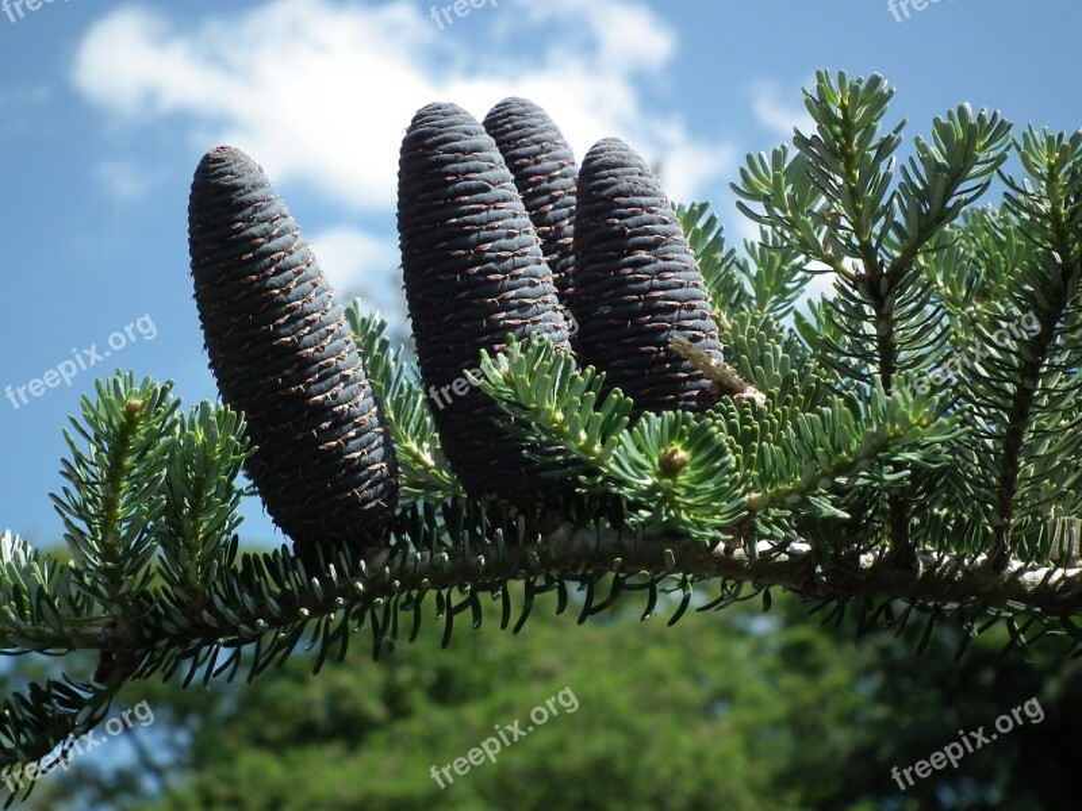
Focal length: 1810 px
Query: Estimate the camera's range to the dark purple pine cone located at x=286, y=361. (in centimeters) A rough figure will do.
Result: 41 centimeters.
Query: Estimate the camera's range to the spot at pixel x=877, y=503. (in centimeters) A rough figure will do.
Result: 41 centimeters.
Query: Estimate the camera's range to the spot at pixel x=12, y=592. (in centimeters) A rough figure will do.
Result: 41 centimeters.
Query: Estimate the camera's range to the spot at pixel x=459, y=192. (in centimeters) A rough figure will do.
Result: 42 centimeters.
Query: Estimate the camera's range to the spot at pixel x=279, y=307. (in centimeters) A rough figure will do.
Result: 41 centimeters.
